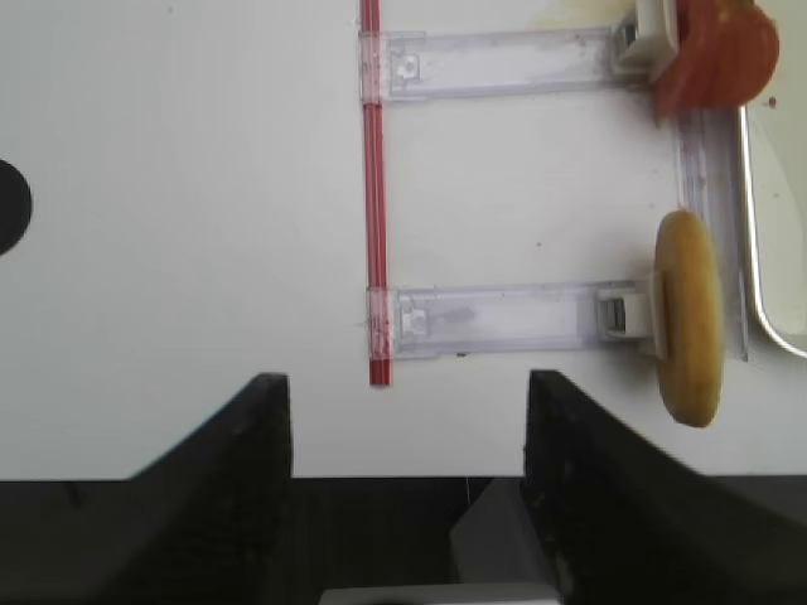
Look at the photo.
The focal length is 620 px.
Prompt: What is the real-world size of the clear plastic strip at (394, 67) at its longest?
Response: I'd put the clear plastic strip at (394, 67) at 0.134 m.

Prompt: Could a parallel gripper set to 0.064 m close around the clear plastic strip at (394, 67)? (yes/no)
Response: yes

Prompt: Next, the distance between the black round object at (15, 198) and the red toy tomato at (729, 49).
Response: I'd say 0.371 m.

